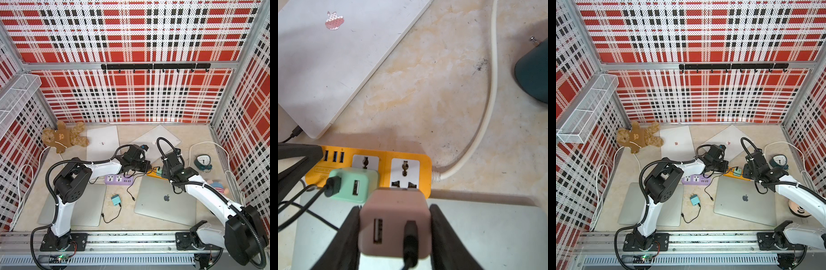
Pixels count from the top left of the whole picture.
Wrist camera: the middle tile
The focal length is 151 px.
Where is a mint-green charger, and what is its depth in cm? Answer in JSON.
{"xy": [351, 185], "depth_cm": 13.9}
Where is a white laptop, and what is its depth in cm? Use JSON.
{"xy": [320, 63], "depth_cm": 24.1}
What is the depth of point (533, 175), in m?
0.19
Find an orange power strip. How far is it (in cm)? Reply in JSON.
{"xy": [381, 155], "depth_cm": 18.7}
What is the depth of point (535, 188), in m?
0.19
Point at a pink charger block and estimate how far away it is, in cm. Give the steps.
Position in the image: (394, 224)
Endpoints: (360, 220), (430, 225)
Size in the image = sqrt((430 - 360)**2 + (225 - 220)**2) = 70 px
Physical size ~ 3.8 cm
Depth = focal length * physical size / size in the image = 151 * 3.8 / 70 = 8.2 cm
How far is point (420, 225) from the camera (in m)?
0.08
